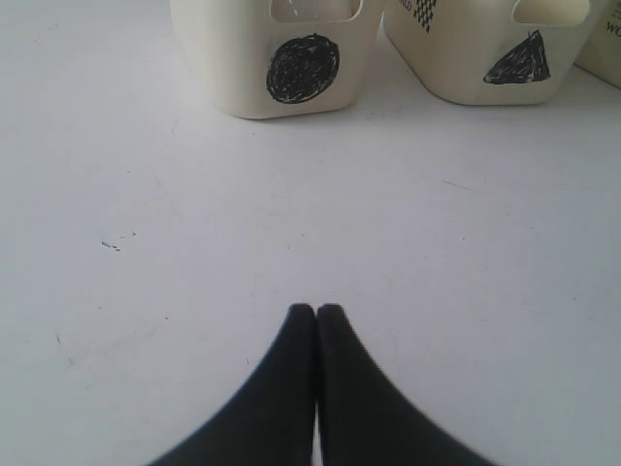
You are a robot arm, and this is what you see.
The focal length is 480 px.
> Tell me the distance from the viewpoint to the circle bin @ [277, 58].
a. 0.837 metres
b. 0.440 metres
b.
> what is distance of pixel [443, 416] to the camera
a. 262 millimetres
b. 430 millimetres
a.
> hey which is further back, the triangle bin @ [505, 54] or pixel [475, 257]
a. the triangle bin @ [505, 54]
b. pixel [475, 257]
a.
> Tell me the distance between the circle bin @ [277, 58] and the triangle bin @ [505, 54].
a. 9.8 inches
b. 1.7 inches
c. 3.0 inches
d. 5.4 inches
a.
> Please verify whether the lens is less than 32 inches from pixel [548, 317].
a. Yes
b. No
a.
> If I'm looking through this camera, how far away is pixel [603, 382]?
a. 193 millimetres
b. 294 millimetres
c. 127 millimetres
b.
